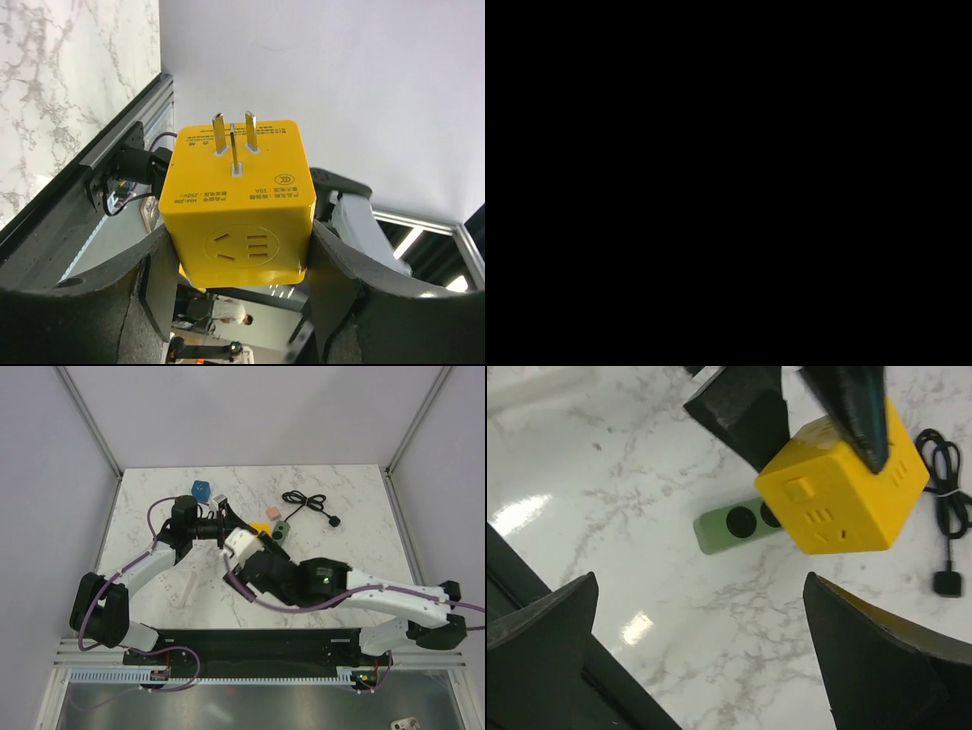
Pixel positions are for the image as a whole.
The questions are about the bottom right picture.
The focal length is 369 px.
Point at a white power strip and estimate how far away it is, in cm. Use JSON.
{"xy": [522, 367], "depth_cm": 36.2}
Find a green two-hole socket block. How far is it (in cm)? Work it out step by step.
Pixel: (733, 525)
Edge pixels: (730, 505), (742, 542)
Size in the image = sqrt((742 - 730)^2 + (542 - 505)^2) = 39 px
Real size ≈ 4.5 cm
Depth = focal length * real size / size in the image = 369 * 4.5 / 39 = 42.6 cm
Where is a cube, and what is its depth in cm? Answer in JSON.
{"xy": [843, 489], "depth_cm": 17.2}
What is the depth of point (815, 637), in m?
0.134
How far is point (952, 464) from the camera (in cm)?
56.5
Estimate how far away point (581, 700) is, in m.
0.386
